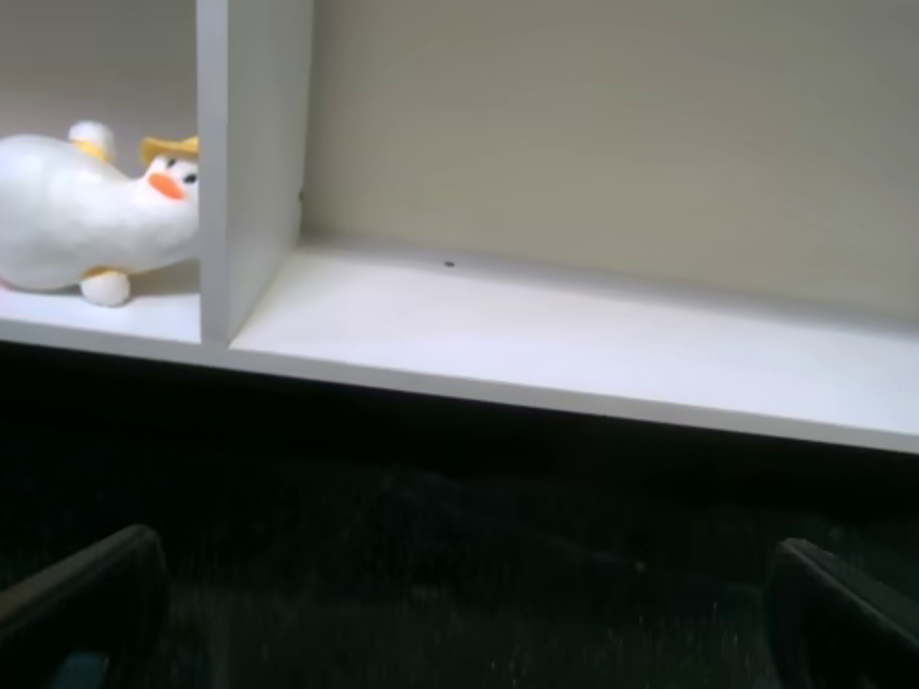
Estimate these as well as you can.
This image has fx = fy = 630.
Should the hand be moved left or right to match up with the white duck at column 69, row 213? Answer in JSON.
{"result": "left"}
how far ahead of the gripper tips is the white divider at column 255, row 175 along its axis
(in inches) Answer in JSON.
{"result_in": 9.4}
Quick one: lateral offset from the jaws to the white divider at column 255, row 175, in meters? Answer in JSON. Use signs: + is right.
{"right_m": -0.109}
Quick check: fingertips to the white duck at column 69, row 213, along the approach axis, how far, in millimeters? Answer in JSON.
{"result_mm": 210}
